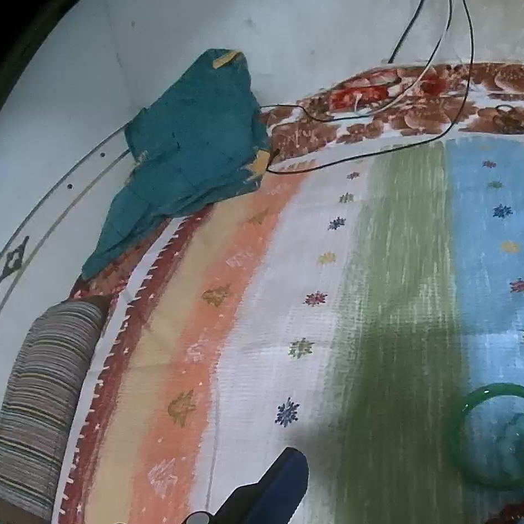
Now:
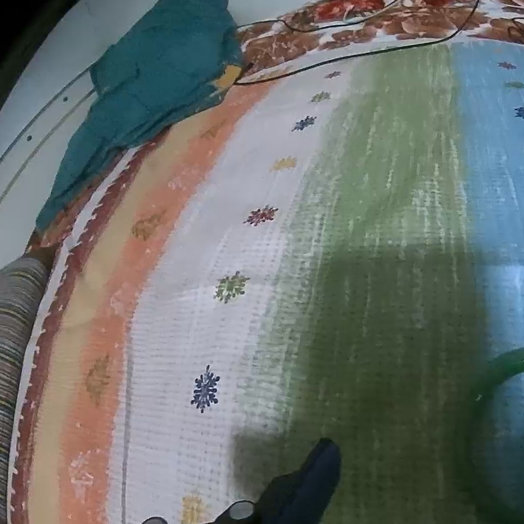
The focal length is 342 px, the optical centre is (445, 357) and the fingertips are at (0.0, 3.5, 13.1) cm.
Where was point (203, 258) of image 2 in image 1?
[275, 326]
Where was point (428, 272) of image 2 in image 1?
[431, 341]
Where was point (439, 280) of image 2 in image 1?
[437, 345]
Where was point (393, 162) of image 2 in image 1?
[405, 261]
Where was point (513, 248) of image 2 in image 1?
[485, 323]
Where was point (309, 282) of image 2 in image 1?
[355, 346]
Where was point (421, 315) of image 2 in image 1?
[427, 366]
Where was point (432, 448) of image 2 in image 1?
[435, 442]
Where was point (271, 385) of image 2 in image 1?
[335, 408]
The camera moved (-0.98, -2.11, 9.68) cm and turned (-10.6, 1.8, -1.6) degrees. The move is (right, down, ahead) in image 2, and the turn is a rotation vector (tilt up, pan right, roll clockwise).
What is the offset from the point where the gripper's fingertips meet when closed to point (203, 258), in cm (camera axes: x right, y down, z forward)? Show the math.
In image 1: (275, 326)
Lens distortion: too large to triangulate
Estimated depth: about 16.8 cm
Right of the camera: about -15.2 cm
Down from the camera: about -6.2 cm
From the fingertips = (right, down, depth) - fingertips = (-15.2, -6.2, 16.8) - (0.0, 3.5, 13.1) = (-15.2, -9.7, 3.7) cm
Between the fingers? no
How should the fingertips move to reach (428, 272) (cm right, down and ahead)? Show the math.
In image 1: (431, 341)
Lens distortion: small
Corrected for the turn = (431, 341) rotated by (10.6, -1.8, 1.6) degrees = (421, 276)
Shift in x = 421 - 428 = -7 px, too small to triangulate
Estimated depth: about 16.0 cm
Right of the camera = (x - centre x) * depth / focal length = (428 - 445) * 16.0 / 342 = -0.8 cm
Down from the camera = (y - centre y) * depth / focal length = (272 - 357) * 16.0 / 342 = -4.0 cm
From the fingertips = (right, down, depth) - fingertips = (-0.8, -4.0, 16.0) - (0.0, 3.5, 13.1) = (-0.8, -7.5, 2.9) cm
Between the fingers? no
